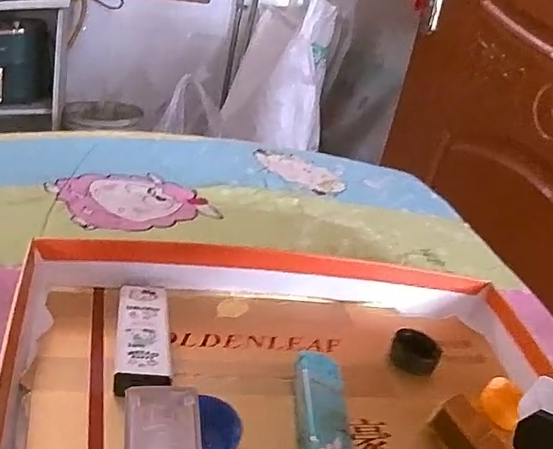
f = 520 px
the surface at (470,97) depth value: 35.2in
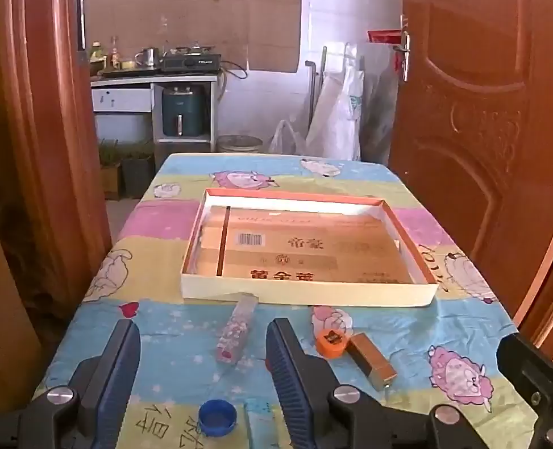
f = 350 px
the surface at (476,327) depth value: 14.5in
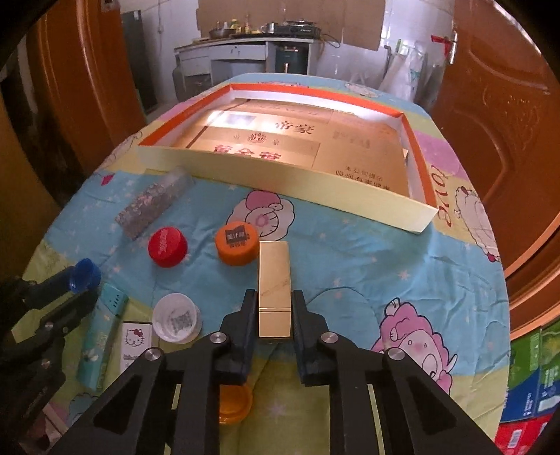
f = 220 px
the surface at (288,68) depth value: 54.8in
